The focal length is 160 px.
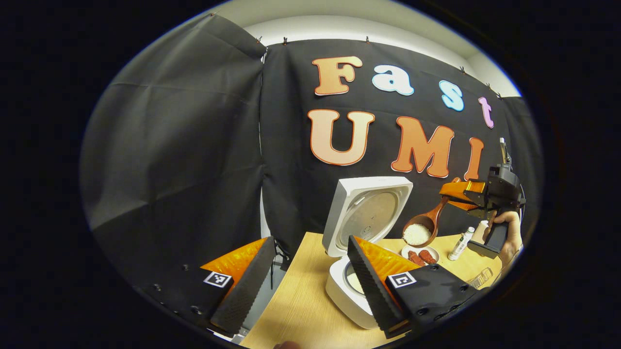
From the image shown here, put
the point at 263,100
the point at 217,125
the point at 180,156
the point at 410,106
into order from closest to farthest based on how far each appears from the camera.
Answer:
the point at 180,156 < the point at 217,125 < the point at 410,106 < the point at 263,100

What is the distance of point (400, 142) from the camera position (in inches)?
25.26

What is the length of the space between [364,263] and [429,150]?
768 mm

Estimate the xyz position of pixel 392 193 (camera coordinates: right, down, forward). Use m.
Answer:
(0.202, 0.051, 0.335)

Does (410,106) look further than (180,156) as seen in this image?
Yes

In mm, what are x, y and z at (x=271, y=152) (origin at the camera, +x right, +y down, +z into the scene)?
(-214, -141, 843)

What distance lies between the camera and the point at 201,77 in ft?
1.19

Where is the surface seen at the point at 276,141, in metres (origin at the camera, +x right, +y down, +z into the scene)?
(-0.186, -0.211, 0.832)

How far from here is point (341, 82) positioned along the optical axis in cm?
67.2

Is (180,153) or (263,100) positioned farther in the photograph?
(263,100)

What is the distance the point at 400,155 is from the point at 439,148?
0.23 metres

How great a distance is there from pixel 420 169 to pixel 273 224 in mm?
931

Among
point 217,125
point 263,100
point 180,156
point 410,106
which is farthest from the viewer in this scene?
point 263,100

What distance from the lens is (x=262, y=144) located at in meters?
0.83

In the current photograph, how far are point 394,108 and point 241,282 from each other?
33.15 inches

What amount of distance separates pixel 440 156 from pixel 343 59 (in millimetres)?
790

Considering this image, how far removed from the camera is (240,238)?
0.67 m

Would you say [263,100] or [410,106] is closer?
[410,106]

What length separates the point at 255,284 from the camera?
0.265ft

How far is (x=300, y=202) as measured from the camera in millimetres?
927

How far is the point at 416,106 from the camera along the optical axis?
0.57 m

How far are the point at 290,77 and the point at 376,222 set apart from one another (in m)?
0.94

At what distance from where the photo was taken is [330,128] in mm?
742
